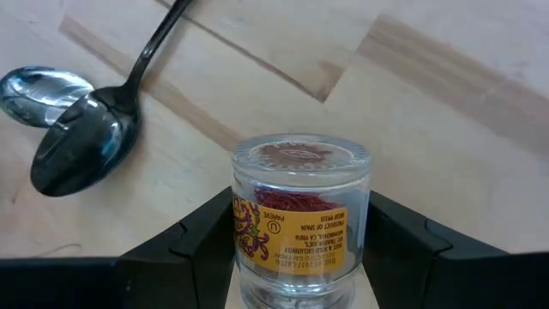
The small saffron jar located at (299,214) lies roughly 3.9 centimeters from the fingertips.
